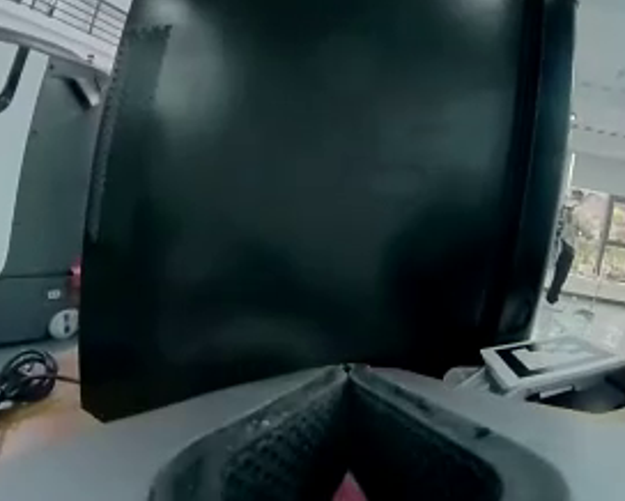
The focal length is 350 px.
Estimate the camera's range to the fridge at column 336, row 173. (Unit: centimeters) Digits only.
22.6
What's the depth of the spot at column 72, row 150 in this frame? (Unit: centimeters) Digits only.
111.6
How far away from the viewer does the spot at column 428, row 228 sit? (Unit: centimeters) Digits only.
21.3
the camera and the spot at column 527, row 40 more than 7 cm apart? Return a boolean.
True
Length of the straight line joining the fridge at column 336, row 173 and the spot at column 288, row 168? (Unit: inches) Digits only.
1.4
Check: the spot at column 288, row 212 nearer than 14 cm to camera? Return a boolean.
False
